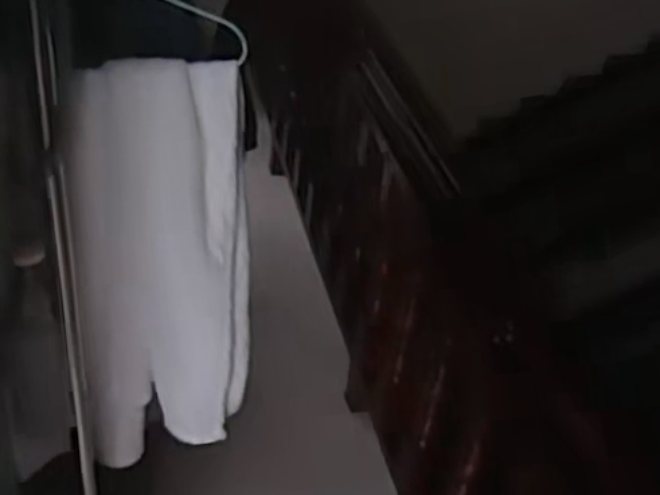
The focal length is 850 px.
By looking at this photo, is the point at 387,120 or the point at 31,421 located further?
the point at 387,120

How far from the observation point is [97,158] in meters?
1.02

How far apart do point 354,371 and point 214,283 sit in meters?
0.91

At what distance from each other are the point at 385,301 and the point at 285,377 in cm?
32.0

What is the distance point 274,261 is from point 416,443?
1151mm

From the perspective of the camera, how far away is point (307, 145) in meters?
2.28

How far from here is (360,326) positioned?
187.5 cm

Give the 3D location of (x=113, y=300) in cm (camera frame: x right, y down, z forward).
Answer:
(-29.0, 7.1, 113.1)

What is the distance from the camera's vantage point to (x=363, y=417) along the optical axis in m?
1.92

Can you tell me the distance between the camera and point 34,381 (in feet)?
3.60

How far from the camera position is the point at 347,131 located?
76.31 inches

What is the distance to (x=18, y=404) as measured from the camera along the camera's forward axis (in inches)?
43.37

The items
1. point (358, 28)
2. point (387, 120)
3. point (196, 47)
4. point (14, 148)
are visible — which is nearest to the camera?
point (14, 148)

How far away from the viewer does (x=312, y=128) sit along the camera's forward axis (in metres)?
2.23

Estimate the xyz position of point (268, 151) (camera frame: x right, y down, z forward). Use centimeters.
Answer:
(-19.1, -29.6, 261.4)

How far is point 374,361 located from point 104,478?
1.962ft

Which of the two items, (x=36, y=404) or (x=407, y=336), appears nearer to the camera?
(x=36, y=404)

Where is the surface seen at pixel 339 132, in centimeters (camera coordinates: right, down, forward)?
(2.2, -27.2, 201.0)

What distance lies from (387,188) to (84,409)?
0.71 m

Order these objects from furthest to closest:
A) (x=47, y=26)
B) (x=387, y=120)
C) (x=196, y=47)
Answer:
(x=387, y=120)
(x=196, y=47)
(x=47, y=26)

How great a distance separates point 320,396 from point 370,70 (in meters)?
0.74

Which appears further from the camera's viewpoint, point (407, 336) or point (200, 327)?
point (407, 336)

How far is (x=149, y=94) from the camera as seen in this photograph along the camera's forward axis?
963 millimetres
